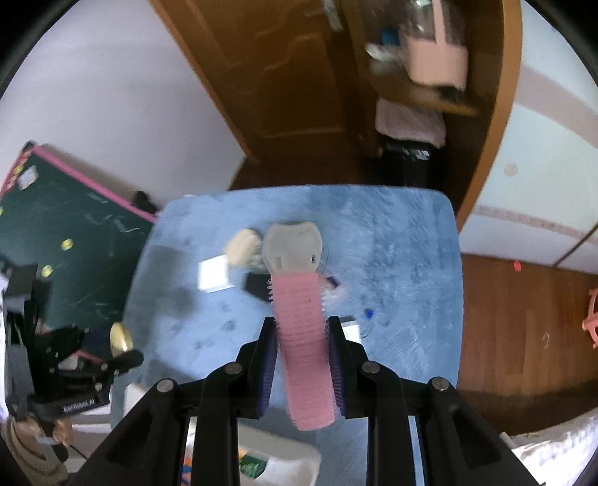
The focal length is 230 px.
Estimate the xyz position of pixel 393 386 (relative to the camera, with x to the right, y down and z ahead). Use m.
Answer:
(0.031, 0.042, 0.067)

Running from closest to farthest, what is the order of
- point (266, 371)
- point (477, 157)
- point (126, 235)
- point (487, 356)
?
point (266, 371) → point (477, 157) → point (126, 235) → point (487, 356)

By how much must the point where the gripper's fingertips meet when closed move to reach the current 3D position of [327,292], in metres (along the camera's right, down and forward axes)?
(0.030, -0.001, 0.158)

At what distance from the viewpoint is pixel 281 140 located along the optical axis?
132.3cm

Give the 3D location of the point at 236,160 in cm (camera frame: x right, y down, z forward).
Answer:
(-44.6, -69.4, 139.5)

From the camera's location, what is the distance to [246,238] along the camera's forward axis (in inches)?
13.22

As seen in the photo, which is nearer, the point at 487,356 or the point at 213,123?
the point at 487,356

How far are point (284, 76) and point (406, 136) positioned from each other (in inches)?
27.48

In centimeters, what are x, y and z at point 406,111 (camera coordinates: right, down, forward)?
(40.5, -59.6, 68.8)

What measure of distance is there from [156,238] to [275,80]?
39.64 inches

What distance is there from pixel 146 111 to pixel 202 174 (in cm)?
51.4

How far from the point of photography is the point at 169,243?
46.4 cm

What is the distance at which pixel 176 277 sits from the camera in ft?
1.363

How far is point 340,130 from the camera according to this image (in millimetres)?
1156

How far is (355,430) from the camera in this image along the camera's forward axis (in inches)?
9.20

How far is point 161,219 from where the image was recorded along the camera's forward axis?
0.514 m

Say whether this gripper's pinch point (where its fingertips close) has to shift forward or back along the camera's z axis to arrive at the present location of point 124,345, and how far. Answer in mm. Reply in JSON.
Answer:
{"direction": "forward", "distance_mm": 38}

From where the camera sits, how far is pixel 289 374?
0.351 feet

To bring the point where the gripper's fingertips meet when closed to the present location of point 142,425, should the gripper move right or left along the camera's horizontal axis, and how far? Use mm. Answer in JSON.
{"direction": "left", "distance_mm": 55}

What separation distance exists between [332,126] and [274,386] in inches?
51.12

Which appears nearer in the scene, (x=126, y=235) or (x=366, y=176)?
(x=126, y=235)

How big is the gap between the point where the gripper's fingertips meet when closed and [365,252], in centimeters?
22.6

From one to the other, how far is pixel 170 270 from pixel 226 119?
3.940 ft

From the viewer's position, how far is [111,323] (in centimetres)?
49.7

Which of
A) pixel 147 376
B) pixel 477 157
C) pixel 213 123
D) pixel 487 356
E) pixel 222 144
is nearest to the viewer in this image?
pixel 147 376

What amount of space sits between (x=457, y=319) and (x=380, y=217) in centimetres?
19.4
